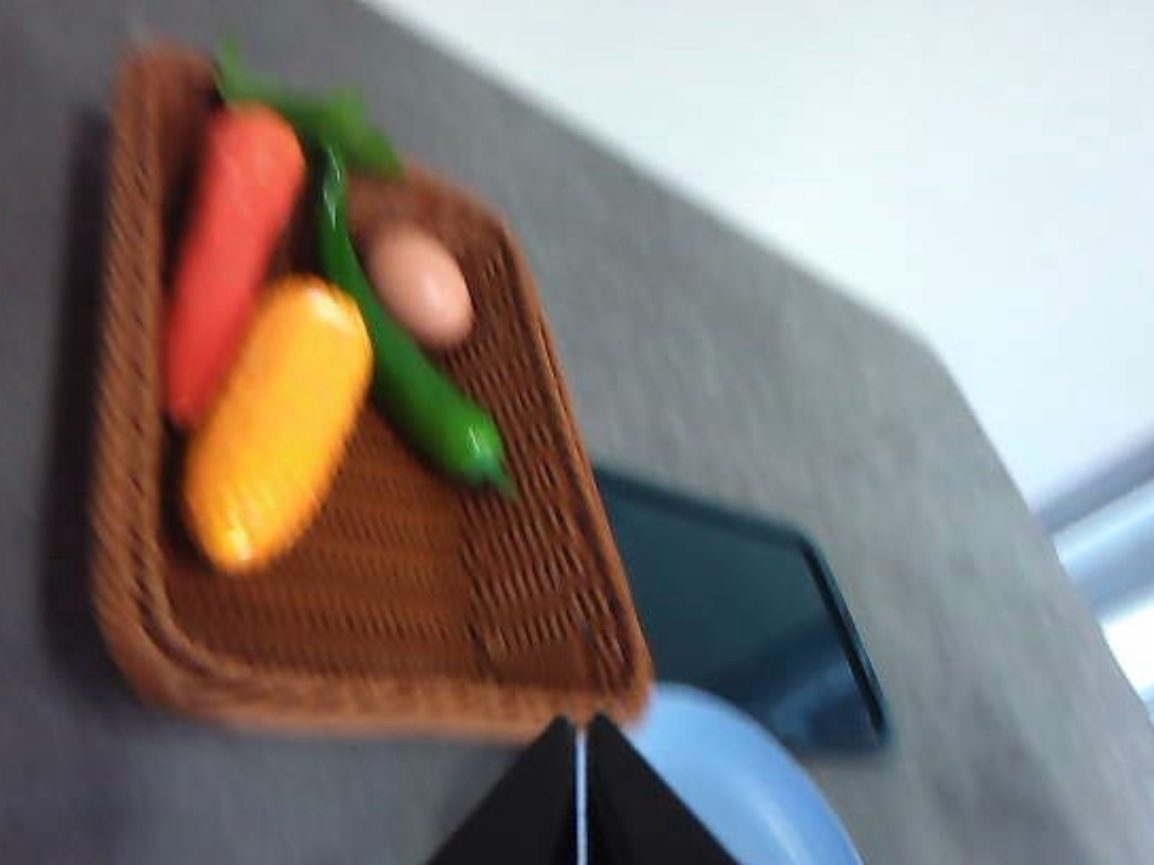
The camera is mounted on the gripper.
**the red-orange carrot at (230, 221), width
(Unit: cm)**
3.2 centimetres

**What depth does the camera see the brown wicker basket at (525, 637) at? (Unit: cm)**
38.4 centimetres

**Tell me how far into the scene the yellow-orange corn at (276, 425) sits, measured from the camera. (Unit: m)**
0.322 metres

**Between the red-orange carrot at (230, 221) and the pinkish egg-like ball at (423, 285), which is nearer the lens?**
the red-orange carrot

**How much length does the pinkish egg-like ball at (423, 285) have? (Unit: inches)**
2.8 inches

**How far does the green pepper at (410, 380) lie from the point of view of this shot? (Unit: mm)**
417 millimetres

